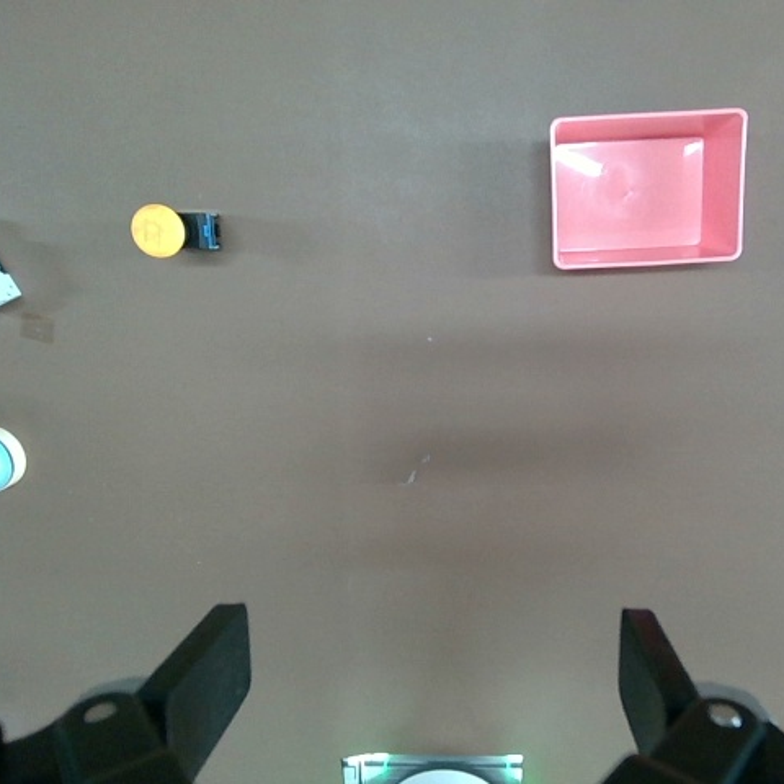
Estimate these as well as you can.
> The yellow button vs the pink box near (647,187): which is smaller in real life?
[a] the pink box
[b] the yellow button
[b]
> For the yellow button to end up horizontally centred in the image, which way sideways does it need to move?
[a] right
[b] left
[a]
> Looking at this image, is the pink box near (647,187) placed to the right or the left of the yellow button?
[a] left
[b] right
[b]
